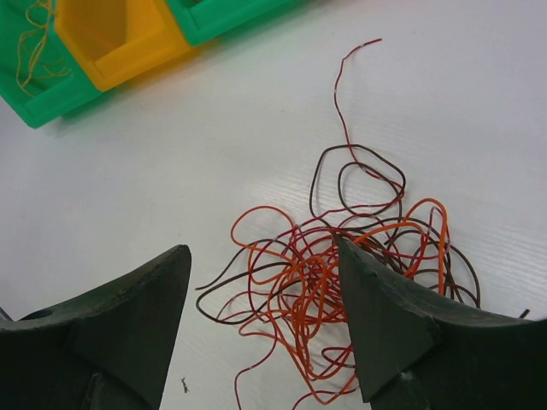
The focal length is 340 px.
Operator: Depth reading at the spot at (376, 172)? In mm, please. No need to be exact. Just the number.
Robot: 244
Operator: depth from camera for the spot at (526, 129)
In mm, please. No need to be exact. Just the number.
Robot: 210
Operator: depth check: the spot at (400, 177) vs the spot at (360, 326), which is farther
Robot: spot at (400, 177)
Operator: For this image, determine the depth of the spot at (259, 380). In mm, please. No need to be exact. Just the number.
Robot: 251
Operator: Let me know the depth of the spot at (70, 123). In mm, please. No need to be exact. Just the number.
Robot: 417
Operator: What's the depth to the spot at (509, 151)? In mm, please. No need to be exact. Just the number.
Robot: 212
Operator: Distance from the spot at (259, 380) to the spot at (526, 129)? In mm, please. No need to be exact. Just the number.
Robot: 250
